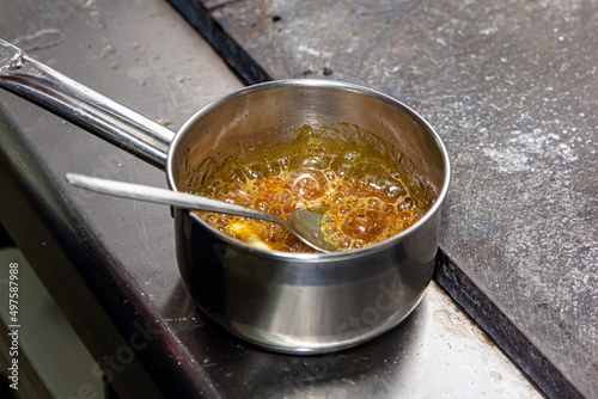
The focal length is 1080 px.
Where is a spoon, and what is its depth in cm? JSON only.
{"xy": [183, 200], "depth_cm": 63.0}
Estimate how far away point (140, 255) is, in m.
0.76
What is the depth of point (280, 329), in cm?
64.8
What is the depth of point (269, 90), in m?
0.73
